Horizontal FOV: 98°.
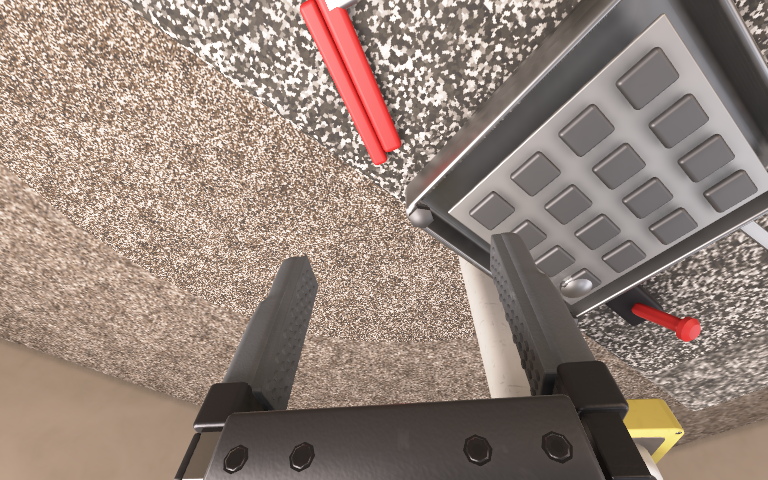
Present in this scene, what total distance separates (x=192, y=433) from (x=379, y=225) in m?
2.07

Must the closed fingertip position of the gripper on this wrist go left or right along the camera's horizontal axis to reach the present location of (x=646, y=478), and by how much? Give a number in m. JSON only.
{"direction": "right", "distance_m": 0.041}

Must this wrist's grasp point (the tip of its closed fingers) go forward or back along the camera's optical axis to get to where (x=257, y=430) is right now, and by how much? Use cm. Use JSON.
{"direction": "back", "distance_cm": 6.4}

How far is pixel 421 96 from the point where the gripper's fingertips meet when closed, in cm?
27.7

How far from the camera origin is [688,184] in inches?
13.43

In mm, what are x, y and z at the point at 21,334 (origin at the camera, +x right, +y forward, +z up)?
(-2114, 1946, -551)

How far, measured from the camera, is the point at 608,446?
0.06 m

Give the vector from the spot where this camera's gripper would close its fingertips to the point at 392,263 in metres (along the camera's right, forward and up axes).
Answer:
(0.033, 1.407, -0.100)

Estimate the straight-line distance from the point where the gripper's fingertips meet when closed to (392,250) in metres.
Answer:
1.36

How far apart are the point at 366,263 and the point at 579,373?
147.5cm

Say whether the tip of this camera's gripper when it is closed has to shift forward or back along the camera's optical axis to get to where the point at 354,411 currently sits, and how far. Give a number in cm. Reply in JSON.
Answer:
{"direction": "back", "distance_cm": 6.4}

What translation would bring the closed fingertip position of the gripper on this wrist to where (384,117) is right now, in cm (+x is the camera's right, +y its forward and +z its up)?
(-0.5, 22.5, 13.9)

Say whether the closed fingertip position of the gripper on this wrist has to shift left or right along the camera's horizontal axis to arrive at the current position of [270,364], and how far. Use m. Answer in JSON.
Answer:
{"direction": "left", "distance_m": 0.037}

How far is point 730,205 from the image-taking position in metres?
0.34

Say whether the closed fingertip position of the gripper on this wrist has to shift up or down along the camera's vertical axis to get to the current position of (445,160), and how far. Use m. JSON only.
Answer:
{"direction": "up", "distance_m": 0.092}

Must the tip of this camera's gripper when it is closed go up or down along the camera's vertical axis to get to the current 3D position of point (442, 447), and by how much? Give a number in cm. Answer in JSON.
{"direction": "down", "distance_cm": 2.8}

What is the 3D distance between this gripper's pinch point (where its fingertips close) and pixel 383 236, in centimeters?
131.6

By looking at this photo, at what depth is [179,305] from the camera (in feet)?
5.75

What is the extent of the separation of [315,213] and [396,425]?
1.36m

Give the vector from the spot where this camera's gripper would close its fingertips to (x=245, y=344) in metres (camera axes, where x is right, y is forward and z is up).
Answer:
(-0.046, -0.033, -0.022)
